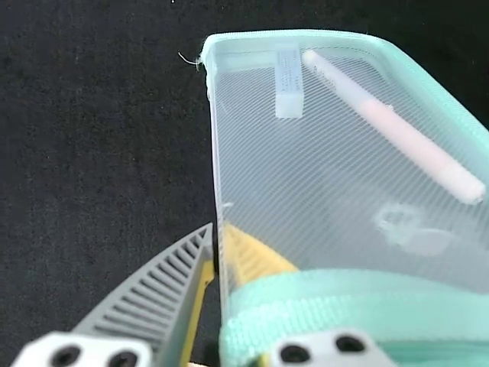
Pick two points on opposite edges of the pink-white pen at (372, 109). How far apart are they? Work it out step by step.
Real size ≈ 13.4 cm
Edges: (304, 52), (482, 201)
Size in pixels = √((482 − 304)² + (201 − 52)²) = 232 px
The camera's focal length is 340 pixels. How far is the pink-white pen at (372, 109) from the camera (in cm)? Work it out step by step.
Depth = focal length × real size / size in pixels = 340 × 13.4 / 232 = 19.6 cm
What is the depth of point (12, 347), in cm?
28.0
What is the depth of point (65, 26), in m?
0.26
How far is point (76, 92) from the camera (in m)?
0.26
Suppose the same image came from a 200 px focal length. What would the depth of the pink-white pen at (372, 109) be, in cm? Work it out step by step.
Depth = focal length × real size / size in pixels = 200 × 13.4 / 232 = 11.6 cm
